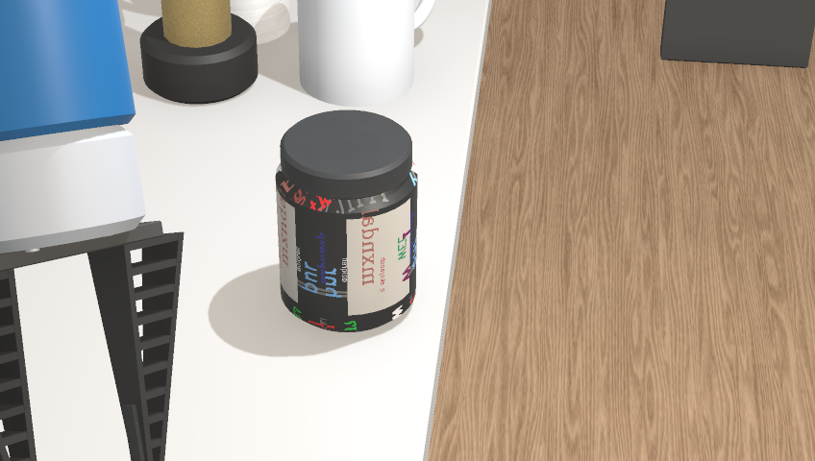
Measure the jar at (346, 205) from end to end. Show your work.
Actual span: about 11.5 cm
Endpoints: (346, 109), (346, 331)
Span in the image = 331 - 109 = 222 px
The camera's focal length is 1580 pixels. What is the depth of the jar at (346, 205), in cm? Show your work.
Depth = focal length * actual span / span in the image = 1580 * 11.5 / 222 = 81.8 cm
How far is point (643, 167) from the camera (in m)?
2.122
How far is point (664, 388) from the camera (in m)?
1.740
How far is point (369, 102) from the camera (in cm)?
102.7
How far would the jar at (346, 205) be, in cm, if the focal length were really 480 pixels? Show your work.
Depth = focal length * actual span / span in the image = 480 * 11.5 / 222 = 24.9 cm
